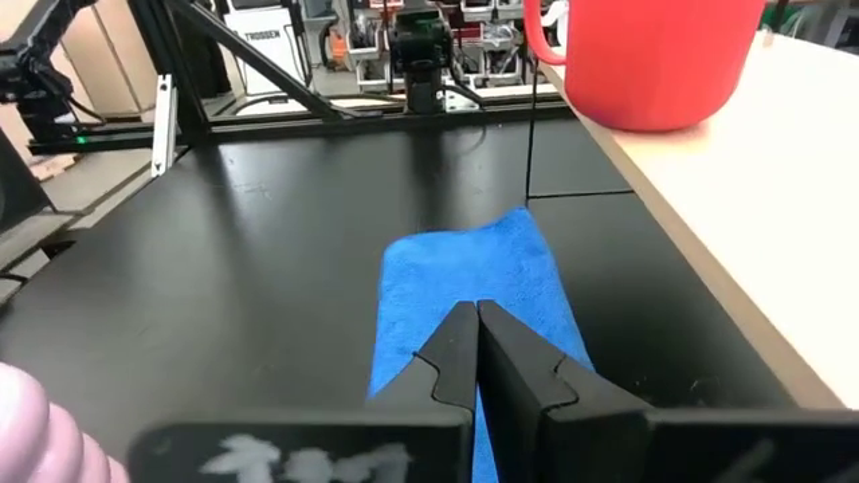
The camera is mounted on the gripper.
**From the camera's view, if a tape measure were pulled out from the handle near <544, 52> to reach the gripper, which way would it extend, right or left?
(a) right
(b) left**
(b)

**Which side of the frame should the arm head for if it wants to avoid the red mug near <654, 59>: left or right?
(a) left
(b) right**
(a)

**Is the gripper's right side, from the camera's view, the side facing the red mug near <654, 59>?
(a) yes
(b) no**
(a)

